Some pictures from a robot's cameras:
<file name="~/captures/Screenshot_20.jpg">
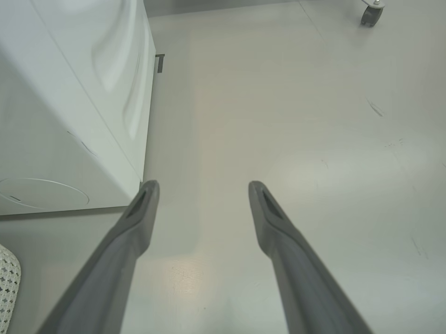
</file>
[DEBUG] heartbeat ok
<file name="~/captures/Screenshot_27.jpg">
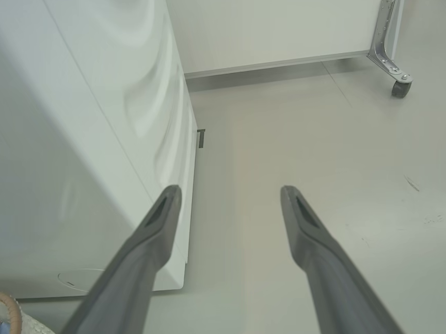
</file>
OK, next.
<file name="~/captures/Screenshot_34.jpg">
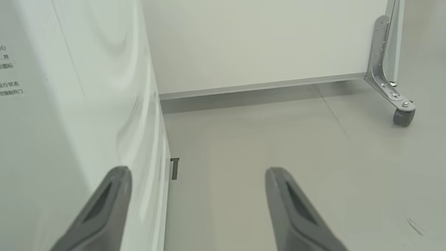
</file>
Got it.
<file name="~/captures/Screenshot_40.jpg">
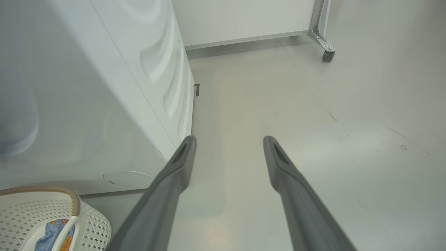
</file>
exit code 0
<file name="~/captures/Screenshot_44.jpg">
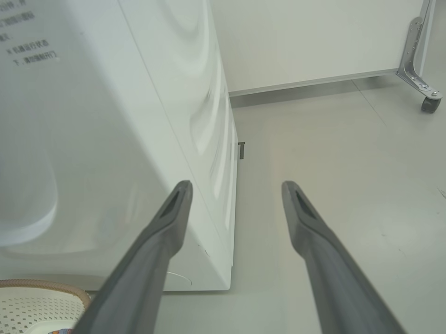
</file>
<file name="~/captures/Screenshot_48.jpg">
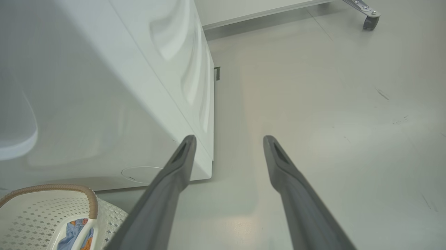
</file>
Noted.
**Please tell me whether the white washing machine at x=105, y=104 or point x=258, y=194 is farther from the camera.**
point x=258, y=194

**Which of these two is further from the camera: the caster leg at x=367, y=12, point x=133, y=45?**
the caster leg at x=367, y=12

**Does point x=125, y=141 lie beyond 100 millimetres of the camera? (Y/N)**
Y

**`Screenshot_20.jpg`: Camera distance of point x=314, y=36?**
675 millimetres

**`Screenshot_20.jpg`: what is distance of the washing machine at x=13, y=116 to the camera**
157 millimetres

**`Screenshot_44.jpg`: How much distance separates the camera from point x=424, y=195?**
470 millimetres

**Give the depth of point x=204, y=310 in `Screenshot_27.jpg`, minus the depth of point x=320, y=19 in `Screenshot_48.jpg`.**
-371 millimetres

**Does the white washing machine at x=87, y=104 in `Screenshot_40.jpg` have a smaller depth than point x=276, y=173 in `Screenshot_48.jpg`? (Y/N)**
N

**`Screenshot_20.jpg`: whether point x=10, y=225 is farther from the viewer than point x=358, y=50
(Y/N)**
N

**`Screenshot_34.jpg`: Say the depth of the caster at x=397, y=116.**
935 millimetres

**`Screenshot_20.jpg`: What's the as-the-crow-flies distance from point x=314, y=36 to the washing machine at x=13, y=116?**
726 millimetres

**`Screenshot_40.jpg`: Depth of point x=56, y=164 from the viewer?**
270 millimetres

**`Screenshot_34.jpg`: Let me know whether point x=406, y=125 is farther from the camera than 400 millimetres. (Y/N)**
Y

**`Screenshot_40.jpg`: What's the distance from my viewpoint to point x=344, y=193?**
377 millimetres

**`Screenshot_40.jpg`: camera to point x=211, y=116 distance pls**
601 millimetres

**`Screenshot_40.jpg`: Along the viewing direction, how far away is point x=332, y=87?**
637 millimetres

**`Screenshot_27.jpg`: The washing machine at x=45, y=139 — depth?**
160 millimetres

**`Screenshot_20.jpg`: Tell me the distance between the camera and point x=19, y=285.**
274 millimetres

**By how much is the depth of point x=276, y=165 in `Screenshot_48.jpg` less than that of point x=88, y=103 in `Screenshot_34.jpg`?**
208 millimetres

